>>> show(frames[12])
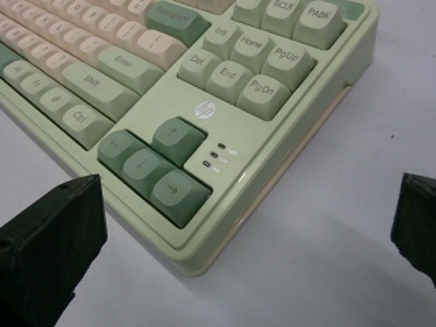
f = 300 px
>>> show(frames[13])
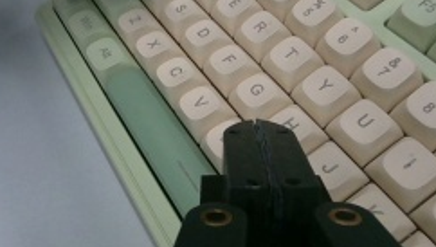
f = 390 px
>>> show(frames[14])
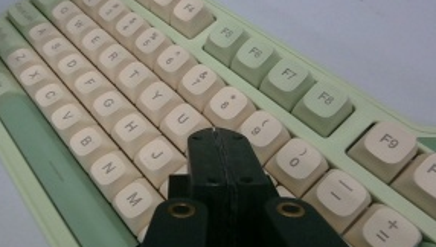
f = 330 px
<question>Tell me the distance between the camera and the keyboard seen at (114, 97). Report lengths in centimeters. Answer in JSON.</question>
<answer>{"estimate_cm": 15.7}</answer>
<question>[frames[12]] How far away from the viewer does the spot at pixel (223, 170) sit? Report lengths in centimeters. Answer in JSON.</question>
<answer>{"estimate_cm": 11.9}</answer>
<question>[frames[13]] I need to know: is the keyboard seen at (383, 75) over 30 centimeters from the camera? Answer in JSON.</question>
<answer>{"estimate": false}</answer>
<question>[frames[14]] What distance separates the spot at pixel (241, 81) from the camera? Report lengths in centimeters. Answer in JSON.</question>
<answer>{"estimate_cm": 15.7}</answer>
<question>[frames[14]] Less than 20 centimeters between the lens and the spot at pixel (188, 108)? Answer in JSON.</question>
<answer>{"estimate": true}</answer>
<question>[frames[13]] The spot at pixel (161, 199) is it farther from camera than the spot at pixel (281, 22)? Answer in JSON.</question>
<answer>{"estimate": false}</answer>
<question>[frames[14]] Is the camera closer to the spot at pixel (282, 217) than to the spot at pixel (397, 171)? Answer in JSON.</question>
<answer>{"estimate": true}</answer>
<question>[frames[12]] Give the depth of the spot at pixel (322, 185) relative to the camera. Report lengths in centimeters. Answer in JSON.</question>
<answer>{"estimate_cm": 13.3}</answer>
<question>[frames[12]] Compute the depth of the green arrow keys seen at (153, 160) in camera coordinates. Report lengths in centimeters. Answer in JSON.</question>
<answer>{"estimate_cm": 12.2}</answer>
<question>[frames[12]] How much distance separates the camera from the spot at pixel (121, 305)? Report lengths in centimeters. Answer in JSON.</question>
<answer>{"estimate_cm": 12.4}</answer>
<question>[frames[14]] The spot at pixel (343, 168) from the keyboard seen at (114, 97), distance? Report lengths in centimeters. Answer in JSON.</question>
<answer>{"estimate_cm": 10.5}</answer>
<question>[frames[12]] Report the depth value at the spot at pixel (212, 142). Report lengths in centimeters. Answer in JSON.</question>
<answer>{"estimate_cm": 12.6}</answer>
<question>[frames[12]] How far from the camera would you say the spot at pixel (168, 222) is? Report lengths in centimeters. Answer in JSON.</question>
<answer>{"estimate_cm": 11.3}</answer>
